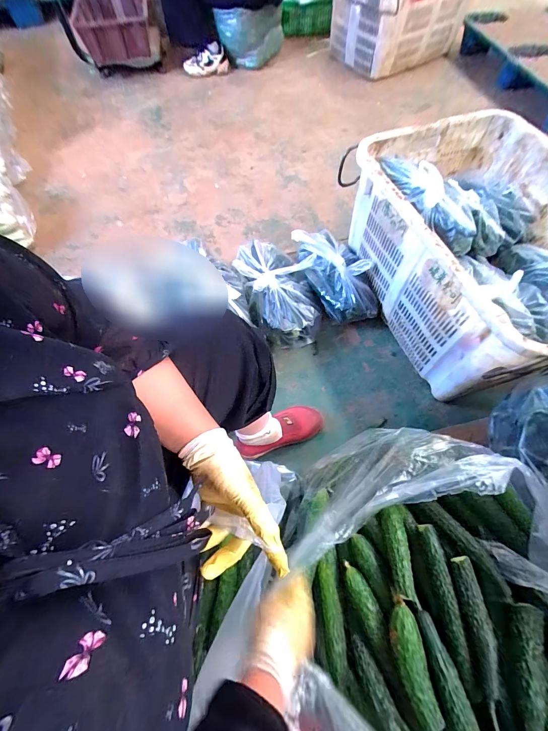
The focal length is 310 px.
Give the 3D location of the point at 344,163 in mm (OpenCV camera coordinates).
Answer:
(193, -557, 844)

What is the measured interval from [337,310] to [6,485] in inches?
33.35

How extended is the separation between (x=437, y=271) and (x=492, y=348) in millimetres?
195

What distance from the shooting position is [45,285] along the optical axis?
0.878 feet

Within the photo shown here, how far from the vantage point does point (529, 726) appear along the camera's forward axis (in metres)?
0.37

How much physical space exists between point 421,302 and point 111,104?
1.56 meters

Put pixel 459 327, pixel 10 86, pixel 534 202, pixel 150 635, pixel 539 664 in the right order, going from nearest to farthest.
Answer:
pixel 150 635
pixel 539 664
pixel 459 327
pixel 534 202
pixel 10 86

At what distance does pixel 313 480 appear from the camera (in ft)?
1.97

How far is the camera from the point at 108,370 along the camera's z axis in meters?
0.21

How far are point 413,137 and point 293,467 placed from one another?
3.074 ft

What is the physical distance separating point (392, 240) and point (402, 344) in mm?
290

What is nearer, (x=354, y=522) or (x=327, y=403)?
(x=354, y=522)

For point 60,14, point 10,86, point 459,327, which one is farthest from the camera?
point 10,86

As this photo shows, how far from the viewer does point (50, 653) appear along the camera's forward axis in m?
0.13

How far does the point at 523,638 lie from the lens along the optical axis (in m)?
0.40

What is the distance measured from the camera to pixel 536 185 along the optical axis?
0.82 m

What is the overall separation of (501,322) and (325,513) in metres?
0.45

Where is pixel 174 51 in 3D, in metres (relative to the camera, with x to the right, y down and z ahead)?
(-0.425, -1.338, 1.309)

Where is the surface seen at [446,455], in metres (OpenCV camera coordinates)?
(0.265, 0.139, 0.473)

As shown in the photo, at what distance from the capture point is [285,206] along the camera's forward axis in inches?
49.22

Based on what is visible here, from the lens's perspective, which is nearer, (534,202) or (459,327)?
(459,327)

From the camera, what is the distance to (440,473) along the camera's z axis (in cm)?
43.5

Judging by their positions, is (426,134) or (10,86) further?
(10,86)
